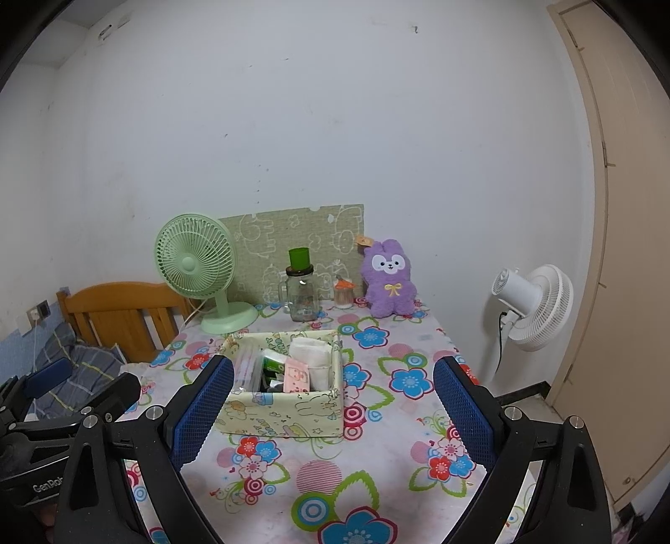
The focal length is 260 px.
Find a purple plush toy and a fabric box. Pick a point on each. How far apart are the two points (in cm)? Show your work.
Purple plush toy: at (385, 270), depth ≈ 66.7 cm
Fabric box: at (315, 412), depth ≈ 30.1 cm
Difference across the image ≈ 25.7 cm
Depth difference = 66.7 - 30.1 = 36.6 cm
Total distance = sqrt(difference across the image^2 + depth difference^2) = sqrt(25.7^2 + 36.6^2) = 44.7 cm
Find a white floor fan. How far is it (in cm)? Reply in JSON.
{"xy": [538, 299], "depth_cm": 59.7}
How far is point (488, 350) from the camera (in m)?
0.902
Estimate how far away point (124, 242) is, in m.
0.717
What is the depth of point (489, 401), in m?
0.073
